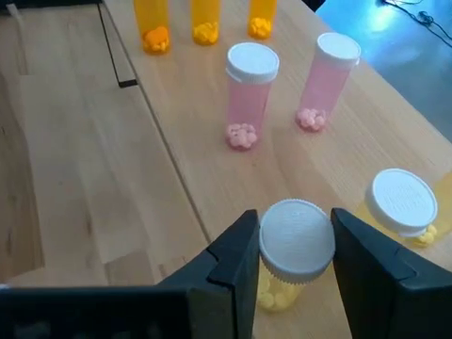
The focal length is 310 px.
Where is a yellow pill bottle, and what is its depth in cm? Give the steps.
Location: (398, 207)
Opposite edges: (366, 188), (432, 221)
Size in pixels = sqrt((432 - 366)**2 + (221 - 188)**2) = 74 px
True size ~ 2.6 cm
Depth = focal length * true size / size in pixels = 310 * 2.6 / 74 = 10.9 cm
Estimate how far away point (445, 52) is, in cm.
239.8
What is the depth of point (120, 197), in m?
0.32
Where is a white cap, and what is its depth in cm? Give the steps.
Location: (296, 229)
Opposite edges: (297, 200), (297, 282)
Size in pixels = 282 - 200 = 82 px
True size ~ 2.6 cm
Depth = focal length * true size / size in pixels = 310 * 2.6 / 82 = 9.8 cm
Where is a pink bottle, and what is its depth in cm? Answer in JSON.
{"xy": [338, 48], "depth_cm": 17.1}
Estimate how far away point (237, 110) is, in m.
0.17
